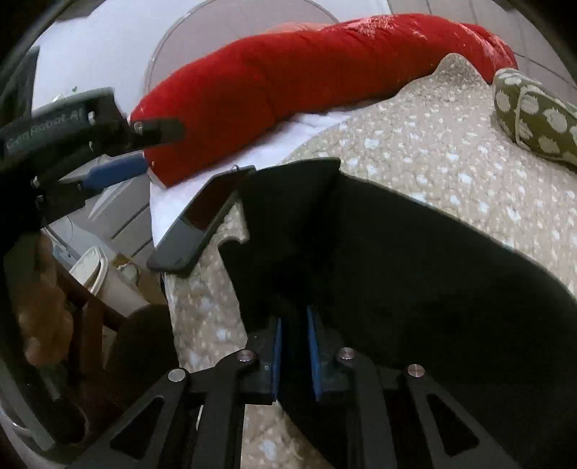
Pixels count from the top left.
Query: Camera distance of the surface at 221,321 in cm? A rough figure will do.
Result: 14 cm
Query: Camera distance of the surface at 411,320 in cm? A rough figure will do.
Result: 10 cm
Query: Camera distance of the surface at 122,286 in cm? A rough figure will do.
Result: 70 cm
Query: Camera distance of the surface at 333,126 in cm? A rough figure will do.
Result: 26 cm
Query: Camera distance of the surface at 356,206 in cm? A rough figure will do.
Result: 14 cm
